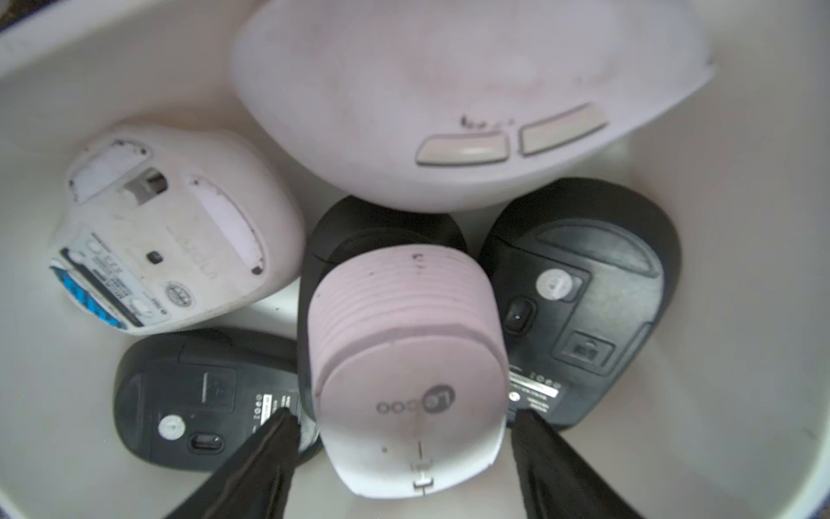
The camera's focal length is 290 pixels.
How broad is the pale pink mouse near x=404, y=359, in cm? Around 5.3 centimeters across.
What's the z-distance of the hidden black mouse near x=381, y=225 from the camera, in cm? It's roughly 8.9 centimeters from the lens.
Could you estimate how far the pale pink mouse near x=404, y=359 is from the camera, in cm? Roughly 7.3 centimeters from the viewpoint.
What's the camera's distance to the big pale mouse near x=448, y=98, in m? Depth: 0.054 meters.
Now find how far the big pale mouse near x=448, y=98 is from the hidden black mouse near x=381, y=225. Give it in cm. Straight line: 4.2 centimeters.
